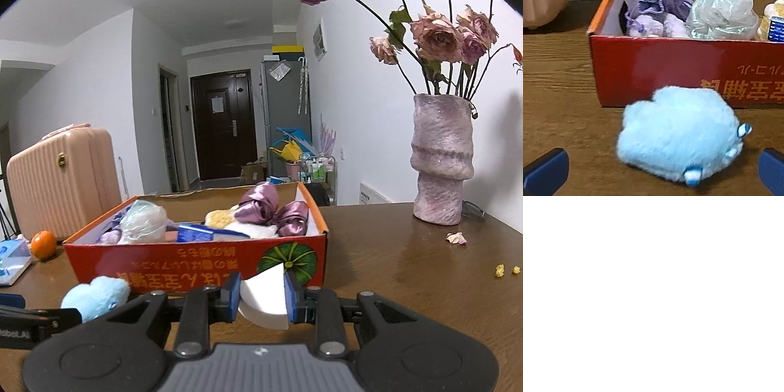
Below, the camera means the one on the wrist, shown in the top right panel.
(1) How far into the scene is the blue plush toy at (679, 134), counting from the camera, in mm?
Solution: 188 mm
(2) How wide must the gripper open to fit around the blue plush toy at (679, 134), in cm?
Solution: 8.6 cm
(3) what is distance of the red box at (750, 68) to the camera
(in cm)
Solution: 23.5 cm
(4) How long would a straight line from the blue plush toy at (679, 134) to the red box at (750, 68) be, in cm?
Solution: 8.7 cm
